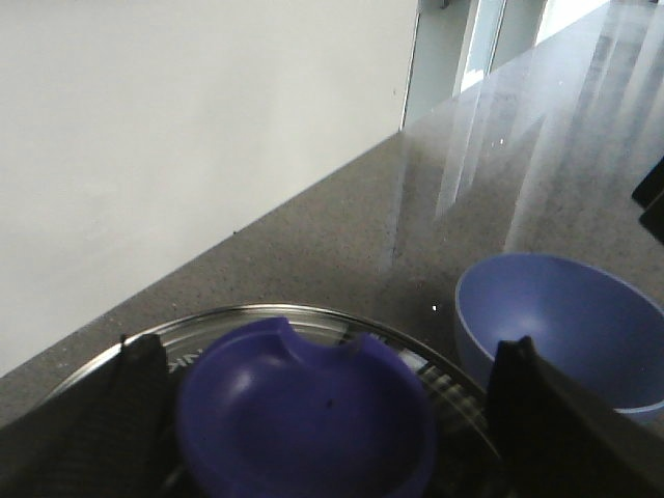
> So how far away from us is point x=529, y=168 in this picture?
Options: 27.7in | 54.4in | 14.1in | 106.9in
27.7in
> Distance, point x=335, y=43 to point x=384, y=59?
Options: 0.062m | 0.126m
0.126m
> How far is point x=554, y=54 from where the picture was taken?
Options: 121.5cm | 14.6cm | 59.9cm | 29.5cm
121.5cm
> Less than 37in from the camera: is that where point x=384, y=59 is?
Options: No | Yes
Yes
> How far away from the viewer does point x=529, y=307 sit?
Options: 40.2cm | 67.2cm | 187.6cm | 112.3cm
40.2cm
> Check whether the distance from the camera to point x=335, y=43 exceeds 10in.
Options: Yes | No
Yes
